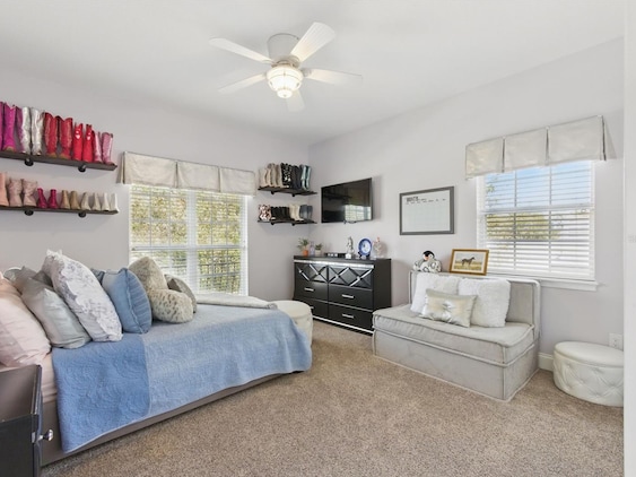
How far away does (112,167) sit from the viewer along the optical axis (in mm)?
3358

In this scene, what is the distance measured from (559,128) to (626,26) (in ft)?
8.03

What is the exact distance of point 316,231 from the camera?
5.32 metres

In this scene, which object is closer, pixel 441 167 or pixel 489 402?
pixel 489 402

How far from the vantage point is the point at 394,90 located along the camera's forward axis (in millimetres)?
3494

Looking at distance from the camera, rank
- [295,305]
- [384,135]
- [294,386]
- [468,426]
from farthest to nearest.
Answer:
[384,135]
[295,305]
[294,386]
[468,426]

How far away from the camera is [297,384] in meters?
2.61

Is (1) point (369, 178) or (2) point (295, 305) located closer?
(2) point (295, 305)

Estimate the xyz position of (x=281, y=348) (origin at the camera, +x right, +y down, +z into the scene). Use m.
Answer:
(-0.30, 0.91, 2.64)

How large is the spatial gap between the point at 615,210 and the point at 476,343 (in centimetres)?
157

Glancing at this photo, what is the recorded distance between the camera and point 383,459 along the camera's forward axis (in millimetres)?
1767

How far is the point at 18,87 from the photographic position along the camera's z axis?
2934 mm

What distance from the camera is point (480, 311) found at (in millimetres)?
2864

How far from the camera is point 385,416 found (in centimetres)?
218

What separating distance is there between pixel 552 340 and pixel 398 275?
169cm

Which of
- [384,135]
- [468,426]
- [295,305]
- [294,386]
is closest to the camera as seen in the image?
[468,426]

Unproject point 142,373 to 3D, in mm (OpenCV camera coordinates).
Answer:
(-1052, 809, 1893)

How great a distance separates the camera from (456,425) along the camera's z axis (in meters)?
2.09

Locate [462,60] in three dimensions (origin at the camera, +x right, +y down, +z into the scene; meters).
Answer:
(1.28, -1.59, 2.92)

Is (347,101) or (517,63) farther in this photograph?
(347,101)

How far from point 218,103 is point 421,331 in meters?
3.32

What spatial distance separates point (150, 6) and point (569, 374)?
13.2 feet

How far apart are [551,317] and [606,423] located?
1.03m
